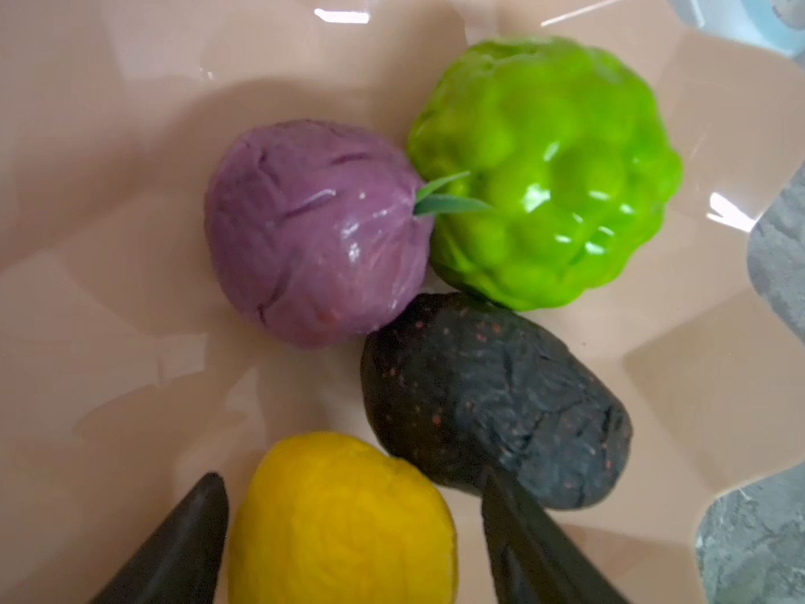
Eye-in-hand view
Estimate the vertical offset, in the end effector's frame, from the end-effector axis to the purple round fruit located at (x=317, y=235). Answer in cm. Move the gripper 5.8 cm up.
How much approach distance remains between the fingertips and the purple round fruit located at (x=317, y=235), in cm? Looks like 1.4 cm.
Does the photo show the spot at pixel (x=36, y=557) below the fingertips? Yes.
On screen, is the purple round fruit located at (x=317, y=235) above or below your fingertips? In the image, the purple round fruit located at (x=317, y=235) is above the fingertips.
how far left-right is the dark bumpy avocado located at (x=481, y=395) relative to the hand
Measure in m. 0.033 m to the right.
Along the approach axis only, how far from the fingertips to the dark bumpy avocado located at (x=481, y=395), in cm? 1.2 cm more.
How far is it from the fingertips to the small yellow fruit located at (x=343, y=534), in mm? 20 mm in a straight line.
